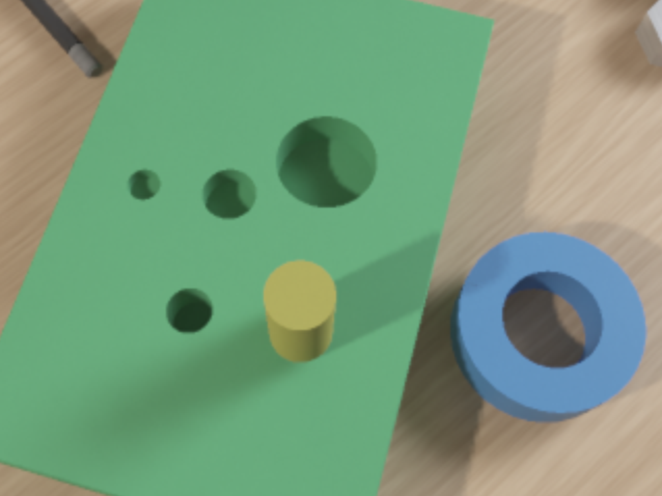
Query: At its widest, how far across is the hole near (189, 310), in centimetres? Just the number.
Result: 1.4
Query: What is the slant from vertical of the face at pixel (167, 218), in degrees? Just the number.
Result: 90
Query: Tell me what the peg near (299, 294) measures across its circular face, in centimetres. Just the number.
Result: 1.9
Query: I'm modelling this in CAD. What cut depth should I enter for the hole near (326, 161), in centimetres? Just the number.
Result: 1.6
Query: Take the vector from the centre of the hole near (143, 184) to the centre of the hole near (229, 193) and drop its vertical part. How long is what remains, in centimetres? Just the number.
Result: 2.8
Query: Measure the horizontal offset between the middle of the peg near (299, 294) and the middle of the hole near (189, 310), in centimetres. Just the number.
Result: 3.5
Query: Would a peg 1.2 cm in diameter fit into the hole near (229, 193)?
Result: Yes
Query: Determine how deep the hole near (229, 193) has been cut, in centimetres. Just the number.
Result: 1.0
